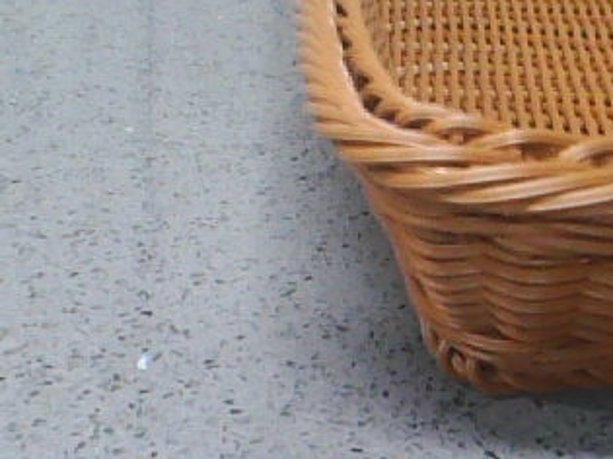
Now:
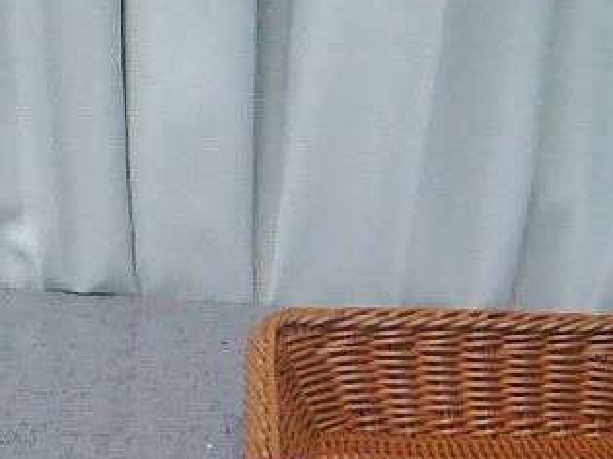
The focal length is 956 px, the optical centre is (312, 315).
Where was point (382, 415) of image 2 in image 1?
out of view
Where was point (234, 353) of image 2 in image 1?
out of view
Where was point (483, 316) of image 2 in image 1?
out of view
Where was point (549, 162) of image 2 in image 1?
out of view
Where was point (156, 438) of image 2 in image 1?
out of view
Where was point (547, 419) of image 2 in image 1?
out of view
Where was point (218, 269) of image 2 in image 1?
out of view
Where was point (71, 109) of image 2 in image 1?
out of view
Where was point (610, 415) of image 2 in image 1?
out of view
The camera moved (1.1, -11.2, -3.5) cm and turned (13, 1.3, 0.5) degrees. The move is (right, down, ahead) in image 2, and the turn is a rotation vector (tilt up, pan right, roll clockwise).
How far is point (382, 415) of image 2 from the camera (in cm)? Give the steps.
In image 1: out of view, so can't triangulate
Depth: about 49.0 cm
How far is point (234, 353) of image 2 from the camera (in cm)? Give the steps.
In image 1: out of view, so can't triangulate
Depth: about 59.3 cm
